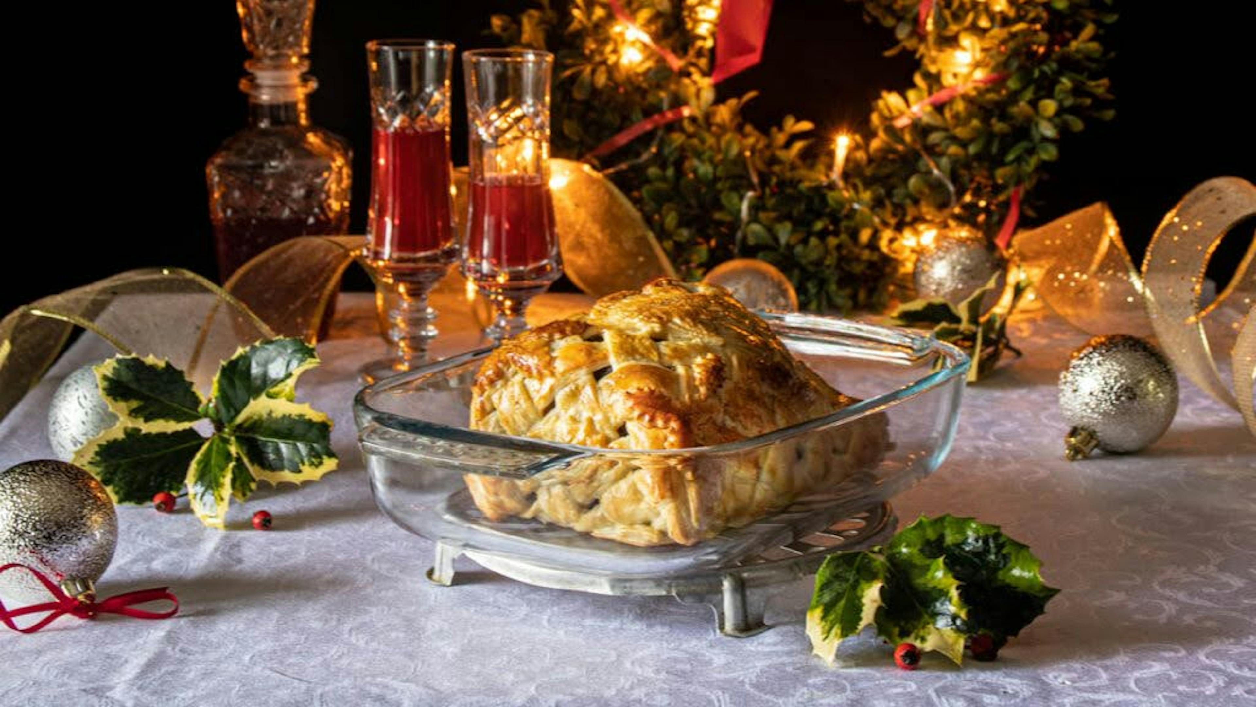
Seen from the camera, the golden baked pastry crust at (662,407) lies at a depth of 99.3 centimeters.
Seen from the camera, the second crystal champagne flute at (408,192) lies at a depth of 134.2 centimeters.
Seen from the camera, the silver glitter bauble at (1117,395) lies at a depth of 120.2 centimeters.
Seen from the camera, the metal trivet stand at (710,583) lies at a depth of 99.7 centimeters.
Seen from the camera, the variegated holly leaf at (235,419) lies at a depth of 115.0 centimeters.
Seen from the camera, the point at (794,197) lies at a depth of 153.6 centimeters.
